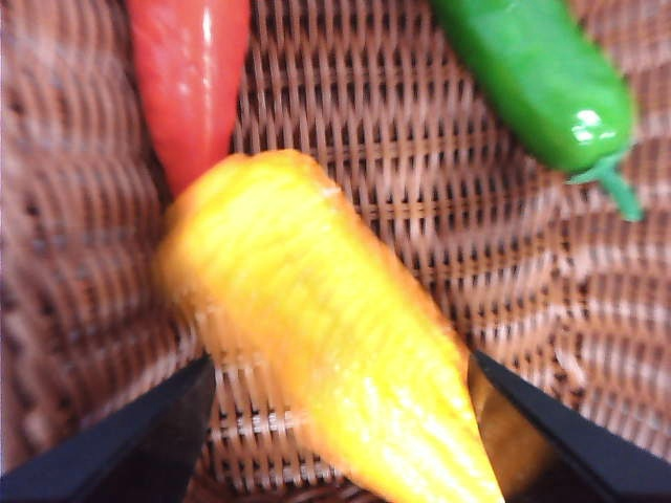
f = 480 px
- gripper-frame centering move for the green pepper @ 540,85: 5.8 cm right, then 6.8 cm up
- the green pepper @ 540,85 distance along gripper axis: 4.6 cm
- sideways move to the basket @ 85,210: 6.1 cm left
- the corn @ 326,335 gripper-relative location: 0.5 cm left, then 0.9 cm up, then 0.1 cm forward
